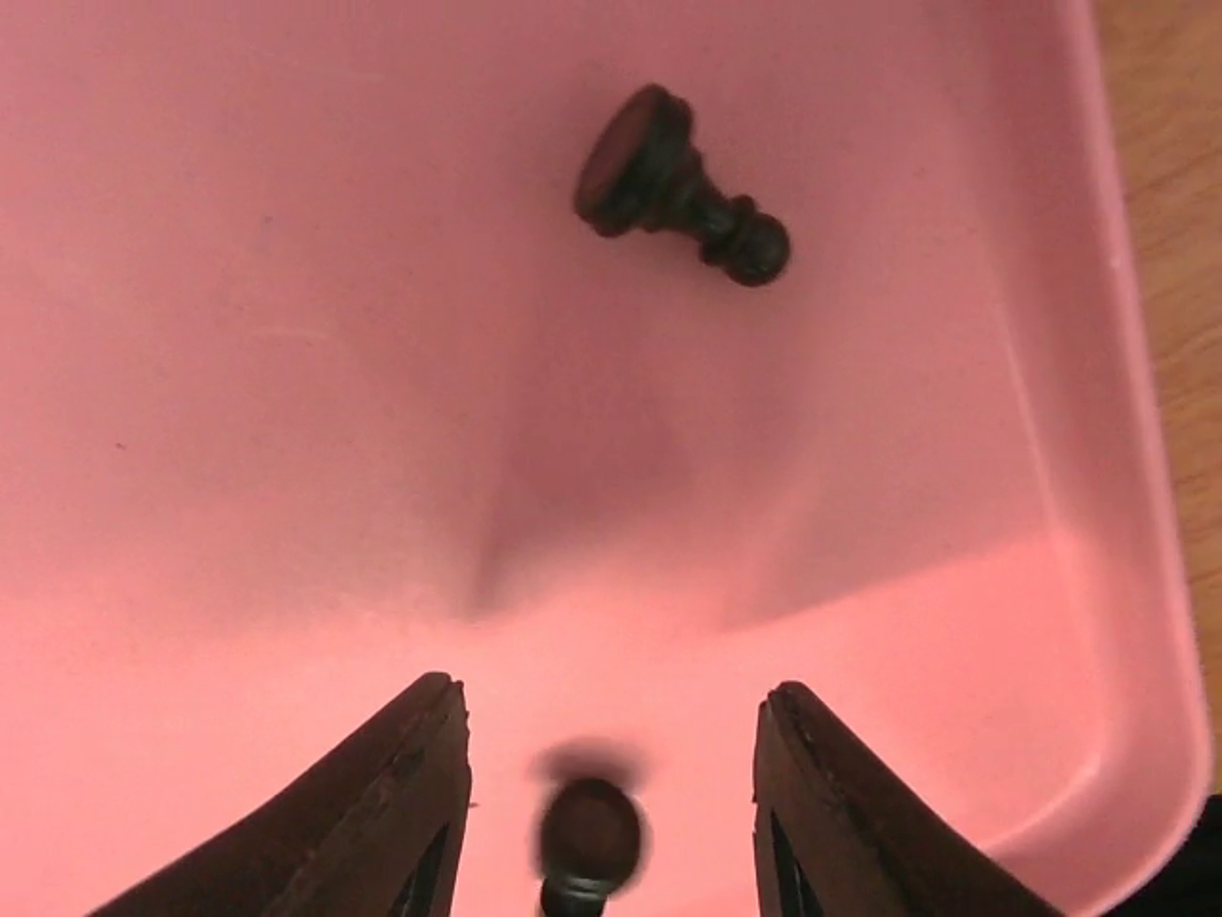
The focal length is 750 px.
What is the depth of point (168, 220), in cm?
8.7
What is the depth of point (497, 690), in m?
0.115
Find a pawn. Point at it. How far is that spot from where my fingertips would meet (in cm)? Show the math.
Where the fingertips would meet: at (620, 722), depth ≈ 9.5 cm
Pawn: at (642, 176), depth ≈ 7.3 cm
Ahead = object depth - fingertip depth = 7.3 - 9.5 = -2.2 cm
Right of the fingertips ≈ 0.2 cm
Down from the fingertips ≈ -6.1 cm
Straight-line distance = sqrt(ahead^2 + right^2 + down^2) = sqrt((-2.2)^2 + 0.2^2 + (-6.1)^2) = 6.5 cm
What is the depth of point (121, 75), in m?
0.081
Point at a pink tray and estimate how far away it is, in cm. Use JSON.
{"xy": [358, 425], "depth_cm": 9.7}
